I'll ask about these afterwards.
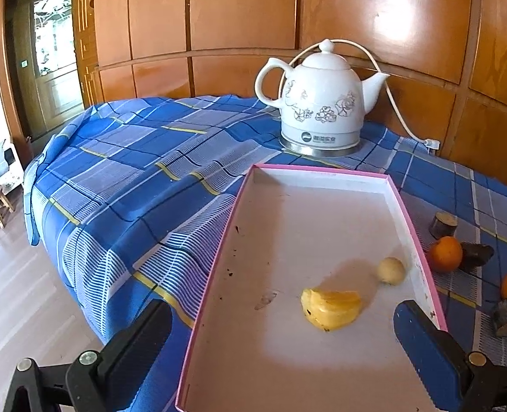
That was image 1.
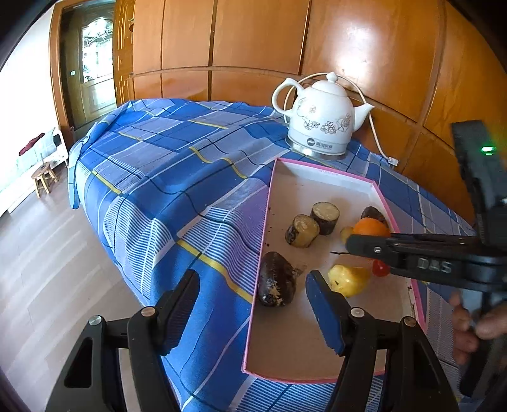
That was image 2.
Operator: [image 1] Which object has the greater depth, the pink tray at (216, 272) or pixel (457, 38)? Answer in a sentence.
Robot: Depth comparison of the pink tray at (216, 272) and pixel (457, 38): the farther is pixel (457, 38).
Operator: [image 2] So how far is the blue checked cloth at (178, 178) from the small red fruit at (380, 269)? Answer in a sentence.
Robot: Going straight from the blue checked cloth at (178, 178) to the small red fruit at (380, 269) covers 31.6 cm.
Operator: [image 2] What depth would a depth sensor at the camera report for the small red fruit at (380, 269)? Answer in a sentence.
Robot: The small red fruit at (380, 269) is at a depth of 18.6 cm.
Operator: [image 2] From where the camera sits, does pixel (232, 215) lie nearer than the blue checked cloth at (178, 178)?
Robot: Yes.
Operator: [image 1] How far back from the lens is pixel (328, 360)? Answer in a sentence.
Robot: The camera is separated from pixel (328, 360) by 16.8 cm.
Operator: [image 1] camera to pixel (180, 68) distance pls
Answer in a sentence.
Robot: Looking through the camera, pixel (180, 68) is about 79.8 cm away.
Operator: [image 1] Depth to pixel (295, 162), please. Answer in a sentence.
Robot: Seen from the camera, pixel (295, 162) lies at a depth of 41.9 cm.
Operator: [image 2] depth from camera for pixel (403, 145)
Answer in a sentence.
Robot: The depth of pixel (403, 145) is 40.9 cm.
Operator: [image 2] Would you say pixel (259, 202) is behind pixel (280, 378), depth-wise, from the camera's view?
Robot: Yes.
